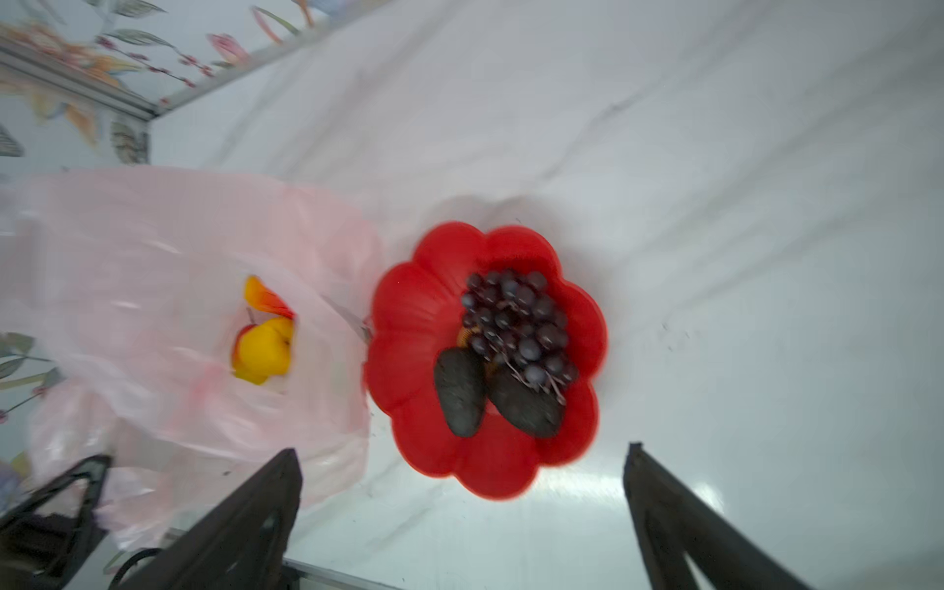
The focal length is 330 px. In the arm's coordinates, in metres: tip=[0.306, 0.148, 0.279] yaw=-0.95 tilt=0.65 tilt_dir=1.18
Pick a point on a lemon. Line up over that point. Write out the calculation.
Lemon: at (263, 353)
Where the gripper would land: (551, 366)
Error right in the picture ≈ -0.350 m
Error up in the picture ≈ -0.008 m (measured parallel to the ground, though from here the point appears above the landing spot)
Picture right, in the arm's axes = (cos(yaw), sin(yaw)) = (cos(-0.95), sin(-0.95)) = (0.582, -0.813)
Picture up, in the arm's axes = (-sin(yaw), cos(yaw)) = (0.813, 0.582)
Move = error right × picture right + error up × picture up = -0.350 × (0.582, -0.813) + (-0.008) × (0.813, 0.582) = (-0.210, 0.280) m
Goal = tip + move = (0.306, 0.148) + (-0.210, 0.280) = (0.096, 0.428) m
Length of the move = √((-0.210)² + 0.280²) = 0.350 m
Lined up to begin with (within 0.02 m)? 0.350 ≥ 0.02, so no
